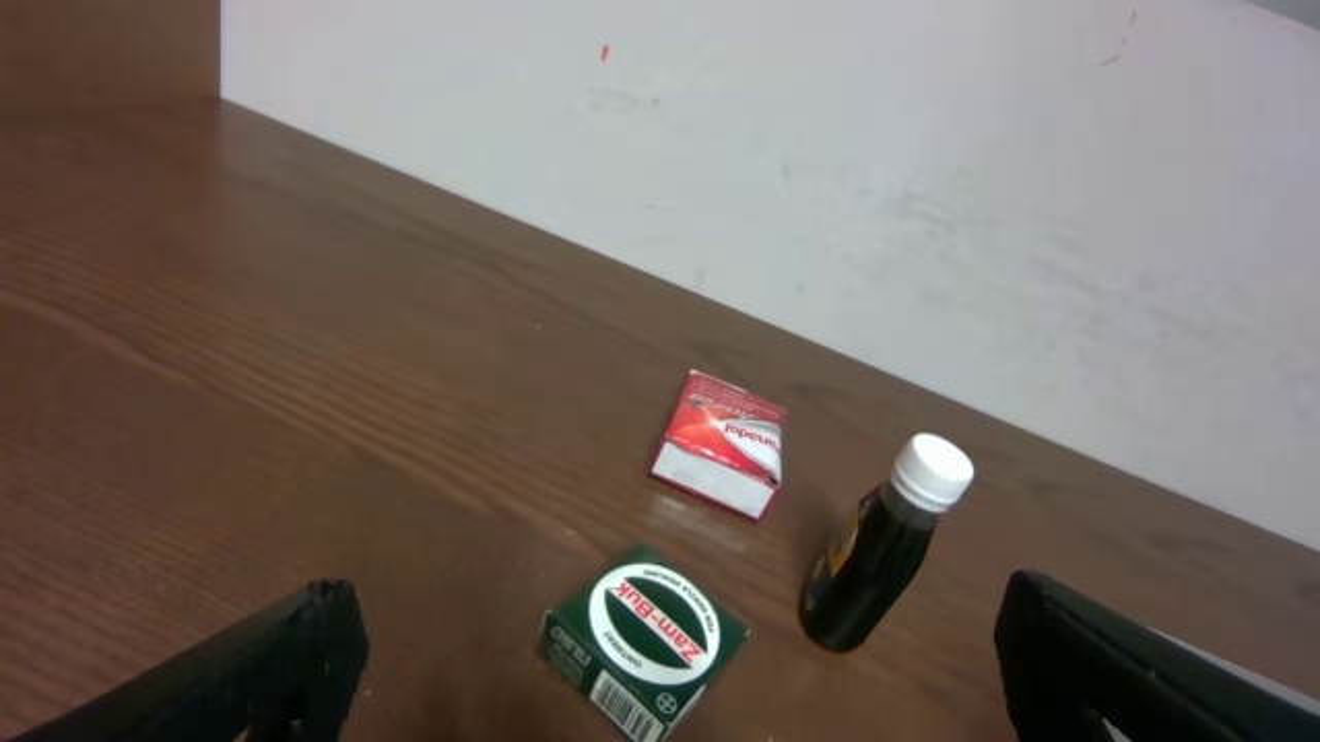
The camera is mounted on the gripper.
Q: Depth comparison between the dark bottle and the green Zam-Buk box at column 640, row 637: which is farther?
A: The dark bottle sits farther back.
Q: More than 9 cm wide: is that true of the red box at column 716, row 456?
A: no
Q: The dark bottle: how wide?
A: roughly 3.3 cm
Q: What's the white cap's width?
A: I'd estimate 2.9 cm.
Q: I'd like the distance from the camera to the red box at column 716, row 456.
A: Depth: 36.6 cm.
